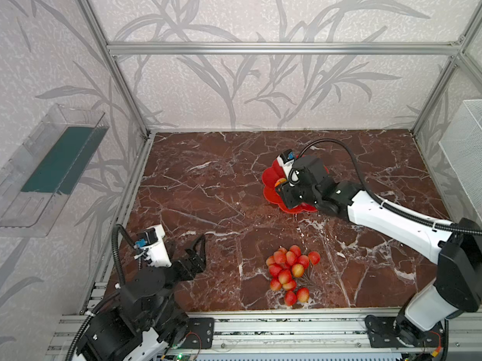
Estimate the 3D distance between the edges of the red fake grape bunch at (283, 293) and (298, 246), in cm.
13.9
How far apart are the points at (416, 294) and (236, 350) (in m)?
0.47
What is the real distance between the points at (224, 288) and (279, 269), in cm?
17.3
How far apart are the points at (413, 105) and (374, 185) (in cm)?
40.1
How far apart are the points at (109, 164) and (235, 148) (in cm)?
46.3
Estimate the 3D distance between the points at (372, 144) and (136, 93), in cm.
98.1
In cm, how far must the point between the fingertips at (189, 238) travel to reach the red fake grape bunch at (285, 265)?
29.7
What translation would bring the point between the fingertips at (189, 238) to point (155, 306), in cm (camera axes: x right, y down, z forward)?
-1.2, 7.1, -18.8
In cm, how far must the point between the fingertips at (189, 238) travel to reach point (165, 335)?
21.1
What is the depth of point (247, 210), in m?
0.99
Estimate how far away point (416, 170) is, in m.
1.11
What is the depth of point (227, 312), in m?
0.80
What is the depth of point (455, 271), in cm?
43.4
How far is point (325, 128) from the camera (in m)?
1.24
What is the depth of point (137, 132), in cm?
123.1
